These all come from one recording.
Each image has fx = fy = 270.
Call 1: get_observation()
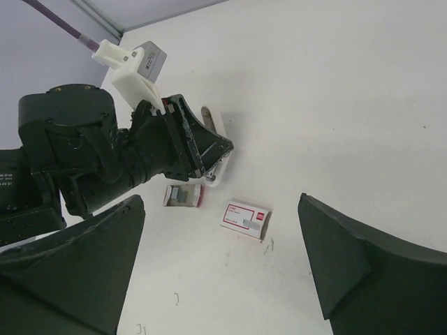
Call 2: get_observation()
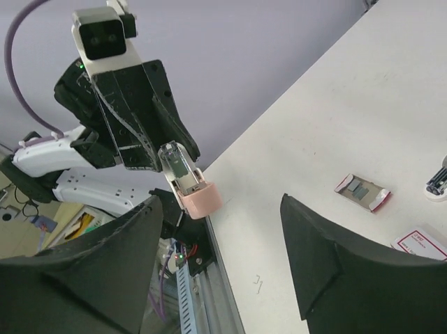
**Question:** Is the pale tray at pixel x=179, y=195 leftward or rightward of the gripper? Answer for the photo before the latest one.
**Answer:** left

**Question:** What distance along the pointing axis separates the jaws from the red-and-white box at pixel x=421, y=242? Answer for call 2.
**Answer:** about 4.6 cm

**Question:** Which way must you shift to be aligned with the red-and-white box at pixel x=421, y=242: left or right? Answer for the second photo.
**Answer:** right

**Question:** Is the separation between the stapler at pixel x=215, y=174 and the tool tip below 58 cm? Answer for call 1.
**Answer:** yes

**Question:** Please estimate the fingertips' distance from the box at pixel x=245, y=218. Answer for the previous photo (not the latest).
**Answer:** about 22.8 cm

